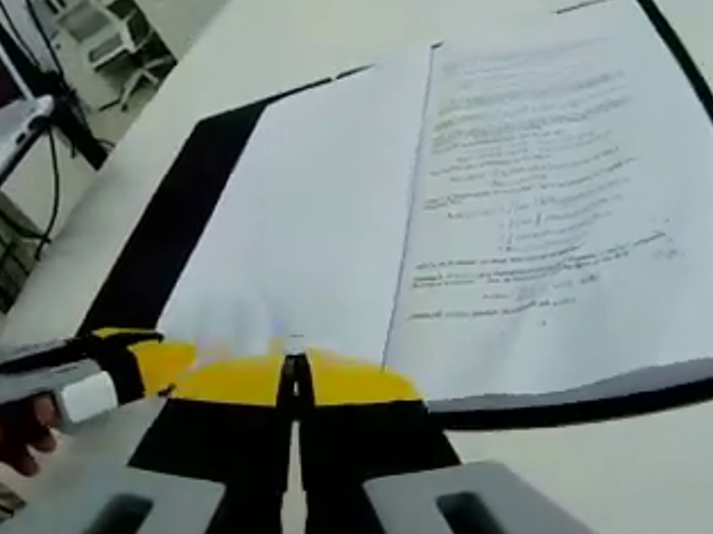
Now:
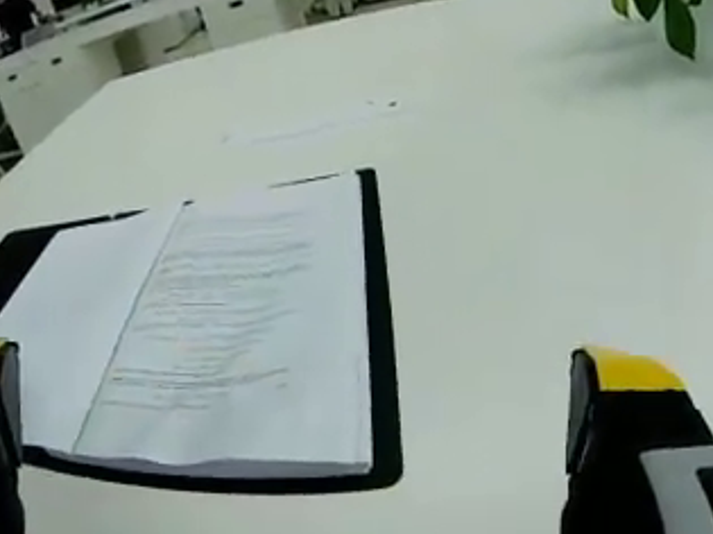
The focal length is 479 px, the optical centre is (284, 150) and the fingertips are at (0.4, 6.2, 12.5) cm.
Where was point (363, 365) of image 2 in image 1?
out of view
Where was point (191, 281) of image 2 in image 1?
[488, 134]
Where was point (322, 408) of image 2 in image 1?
out of view
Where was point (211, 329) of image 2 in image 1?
[539, 192]
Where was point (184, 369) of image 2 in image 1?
[522, 252]
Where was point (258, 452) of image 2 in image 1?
[667, 353]
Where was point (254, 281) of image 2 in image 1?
[572, 125]
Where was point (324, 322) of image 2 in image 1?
[686, 165]
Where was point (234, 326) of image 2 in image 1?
[568, 185]
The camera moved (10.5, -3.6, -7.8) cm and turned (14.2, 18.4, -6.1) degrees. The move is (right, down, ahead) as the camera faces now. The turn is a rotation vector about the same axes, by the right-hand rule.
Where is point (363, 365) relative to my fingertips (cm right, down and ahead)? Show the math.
Match in image 1: out of view, so can't triangulate
Estimated depth ≈ 25.8 cm
Right of the camera ≈ 4.6 cm
Down from the camera ≈ 12.6 cm
From the fingertips = (right, down, depth) − fingertips = (4.6, 12.6, 25.8) − (0.4, 6.2, 12.5) = (4.2, 6.4, 13.3) cm
Would closing now pinch that exact spot? no
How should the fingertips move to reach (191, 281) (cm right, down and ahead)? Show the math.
Match in image 1: (488, 134)
Lens distortion: too large to triangulate
Estimated depth ≈ 37.5 cm
Right of the camera ≈ -7.6 cm
Down from the camera ≈ 10.7 cm
From the fingertips = (right, down, depth) − fingertips = (-7.6, 10.7, 37.5) − (0.4, 6.2, 12.5) = (-8.0, 4.5, 25.0) cm
Would closing now pinch that exact spot? no
